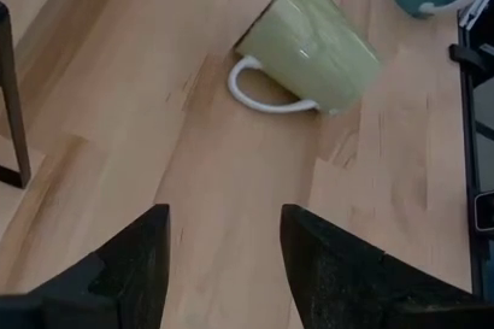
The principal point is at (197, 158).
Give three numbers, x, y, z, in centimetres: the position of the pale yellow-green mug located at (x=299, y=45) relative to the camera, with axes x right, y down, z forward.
(9.2, -10.1, 35.0)
